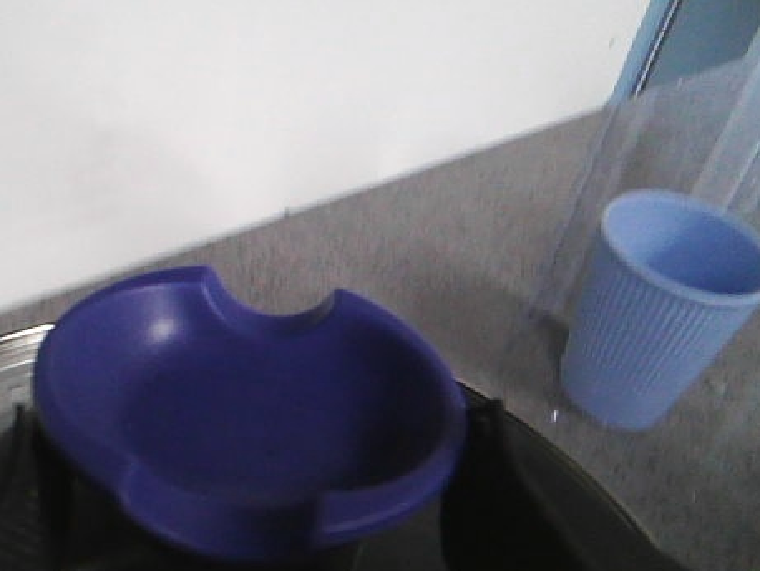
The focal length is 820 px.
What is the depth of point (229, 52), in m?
0.438
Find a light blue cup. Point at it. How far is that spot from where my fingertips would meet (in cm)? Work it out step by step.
Where the fingertips would meet: pixel (262, 463), depth: about 11.6 cm
Light blue cup: pixel (659, 314), depth: about 38.3 cm
Forward = object depth - fingertip depth = 38.3 - 11.6 = 26.7 cm
Right of the fingertips: about 18.4 cm
Down from the fingertips: about 0.6 cm
Total distance = sqrt(forward^2 + right^2 + down^2) = sqrt(26.7^2 + 18.4^2 + 0.6^2) = 32.4 cm
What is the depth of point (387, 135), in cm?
56.8
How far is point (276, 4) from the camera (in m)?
0.438
